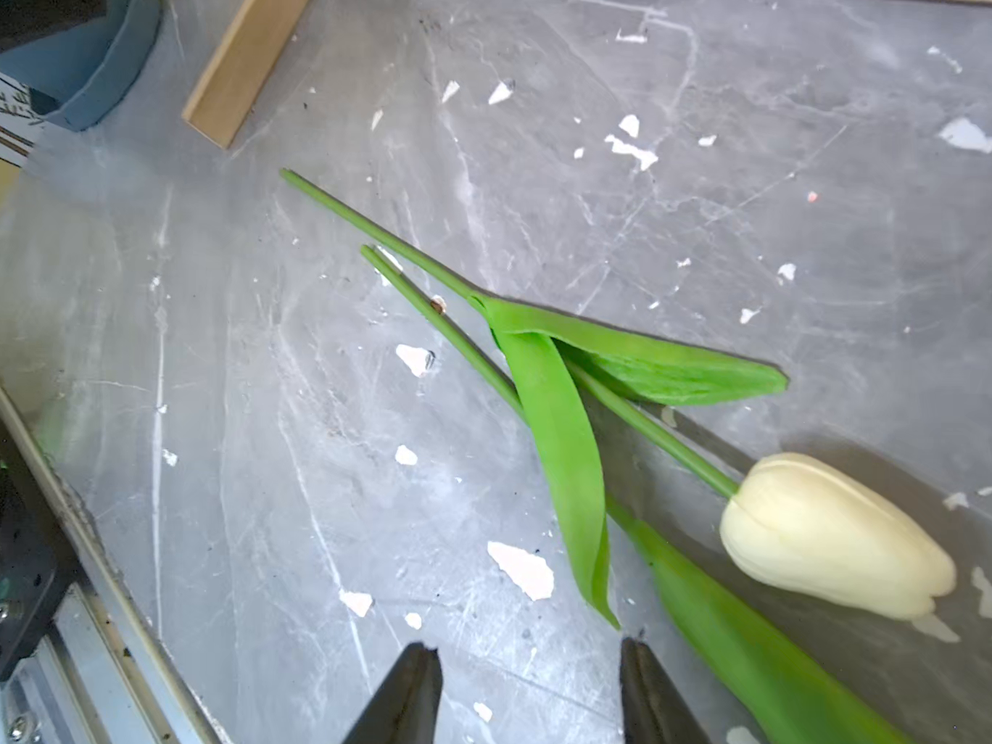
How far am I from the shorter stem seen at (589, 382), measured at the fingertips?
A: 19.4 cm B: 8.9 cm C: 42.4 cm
B
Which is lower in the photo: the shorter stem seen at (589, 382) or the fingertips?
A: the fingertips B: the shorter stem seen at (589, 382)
A
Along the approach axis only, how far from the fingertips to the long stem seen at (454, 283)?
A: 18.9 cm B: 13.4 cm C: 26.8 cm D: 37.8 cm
B
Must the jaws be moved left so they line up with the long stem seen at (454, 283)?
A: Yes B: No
A
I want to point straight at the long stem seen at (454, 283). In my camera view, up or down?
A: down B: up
B
